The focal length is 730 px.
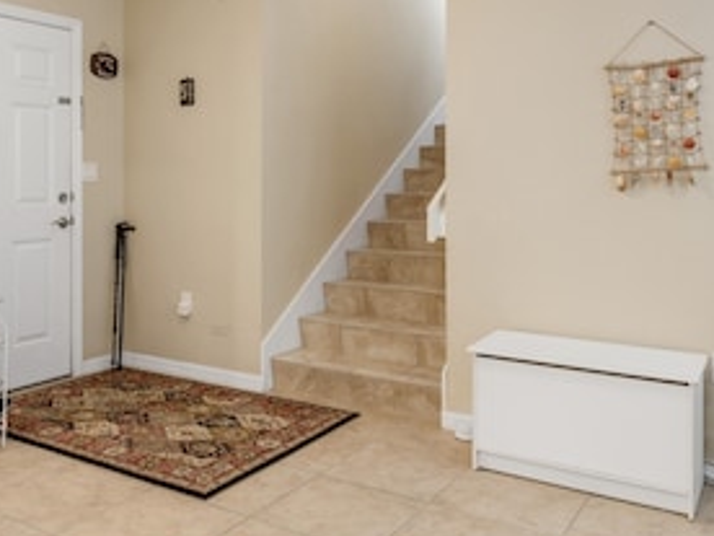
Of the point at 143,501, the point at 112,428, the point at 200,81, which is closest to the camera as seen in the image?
the point at 143,501

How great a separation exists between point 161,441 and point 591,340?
6.17ft

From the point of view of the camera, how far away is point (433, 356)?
12.8 feet

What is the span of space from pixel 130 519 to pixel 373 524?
836mm

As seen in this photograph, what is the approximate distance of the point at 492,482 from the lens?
3.02m

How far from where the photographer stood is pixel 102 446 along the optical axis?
319 centimetres

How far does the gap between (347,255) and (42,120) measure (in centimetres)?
201

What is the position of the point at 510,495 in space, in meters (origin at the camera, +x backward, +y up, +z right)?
(-2.91, -0.82, 0.55)

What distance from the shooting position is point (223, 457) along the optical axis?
314 centimetres

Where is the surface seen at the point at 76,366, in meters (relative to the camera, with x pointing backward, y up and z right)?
(-4.30, -0.57, -1.67)

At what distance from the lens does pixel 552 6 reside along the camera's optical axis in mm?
3106

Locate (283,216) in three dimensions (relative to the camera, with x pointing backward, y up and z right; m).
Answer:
(-4.17, 0.31, -0.43)

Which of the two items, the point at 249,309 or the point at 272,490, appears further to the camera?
the point at 249,309

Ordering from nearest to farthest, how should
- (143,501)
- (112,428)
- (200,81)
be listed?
(143,501)
(112,428)
(200,81)

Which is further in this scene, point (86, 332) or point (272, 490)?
point (86, 332)

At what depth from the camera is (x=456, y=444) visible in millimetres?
3412

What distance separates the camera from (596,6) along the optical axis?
9.91 ft

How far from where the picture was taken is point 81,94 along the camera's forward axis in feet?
13.5

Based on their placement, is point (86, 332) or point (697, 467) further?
point (86, 332)

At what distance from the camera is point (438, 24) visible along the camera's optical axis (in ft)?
18.7

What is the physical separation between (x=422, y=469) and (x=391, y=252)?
165 cm

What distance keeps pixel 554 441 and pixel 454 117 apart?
1437 millimetres

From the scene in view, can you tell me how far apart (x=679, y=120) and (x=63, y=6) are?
3.25 metres
